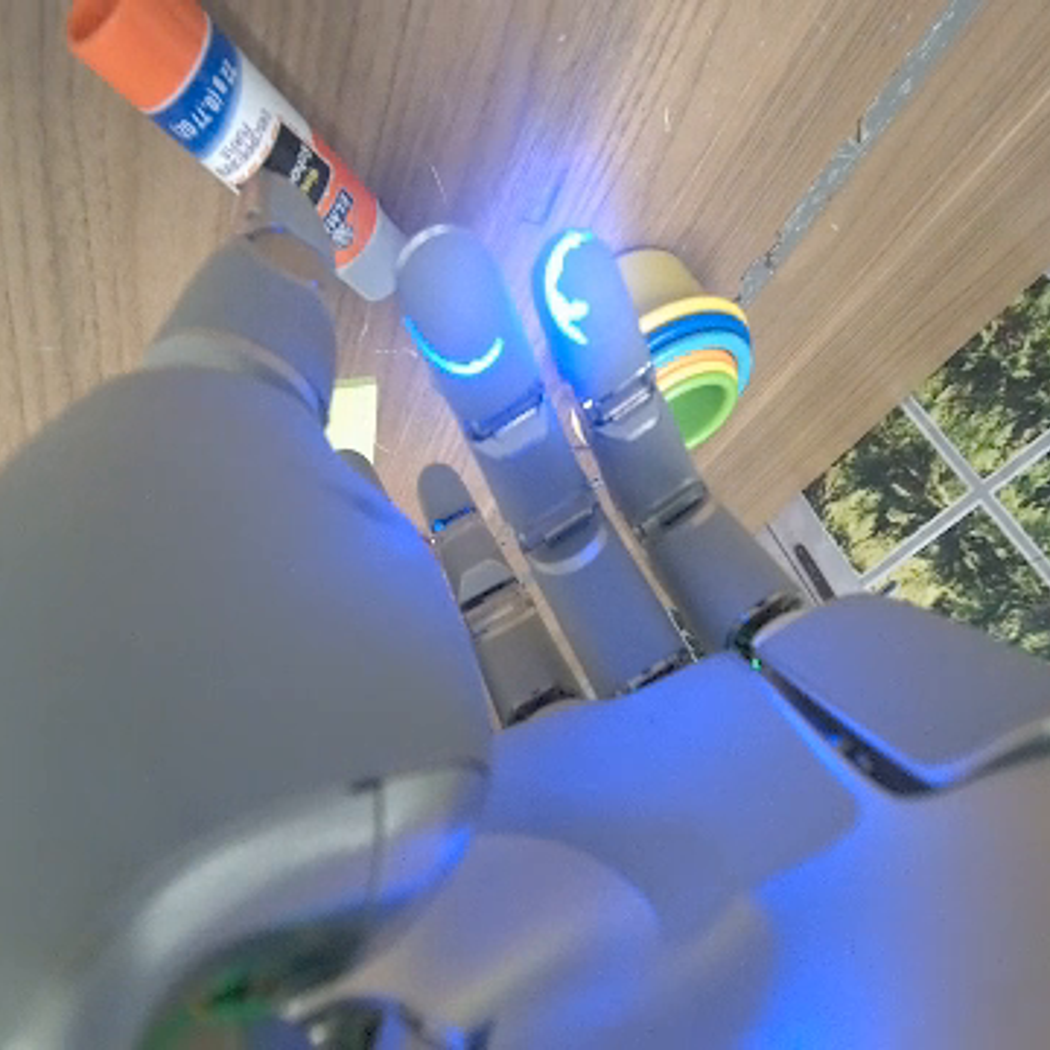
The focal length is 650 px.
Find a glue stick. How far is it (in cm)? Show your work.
Pixel: (153, 45)
Opposite edges: (214, 169), (278, 94)
Size in the image = √((278 - 214)² + (169 - 94)²) = 99 px
Physical size ≈ 2.4 cm
Distance from the camera = focal length × physical size / size in the image = 650 × 2.4 / 99 = 15.8 cm
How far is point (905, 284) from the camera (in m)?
0.387
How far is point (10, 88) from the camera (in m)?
0.161
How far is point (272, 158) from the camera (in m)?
0.172
